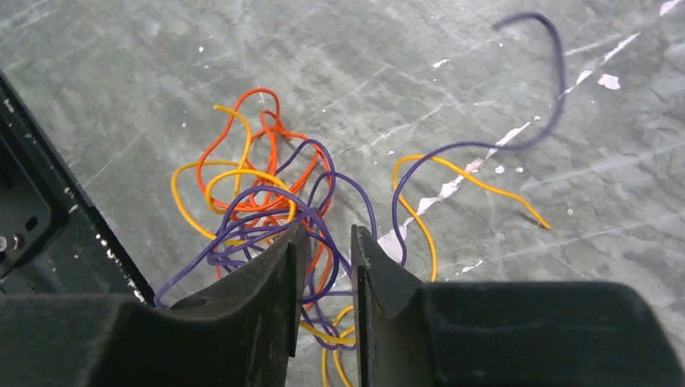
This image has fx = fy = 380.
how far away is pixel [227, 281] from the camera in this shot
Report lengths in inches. 3.6 in
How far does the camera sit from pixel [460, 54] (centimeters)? 18.3 cm
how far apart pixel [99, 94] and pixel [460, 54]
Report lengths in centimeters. 21.5 cm
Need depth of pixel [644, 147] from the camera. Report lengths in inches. 6.5 in
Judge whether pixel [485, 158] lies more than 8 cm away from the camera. Yes
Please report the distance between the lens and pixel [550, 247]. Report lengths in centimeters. 17.5 cm
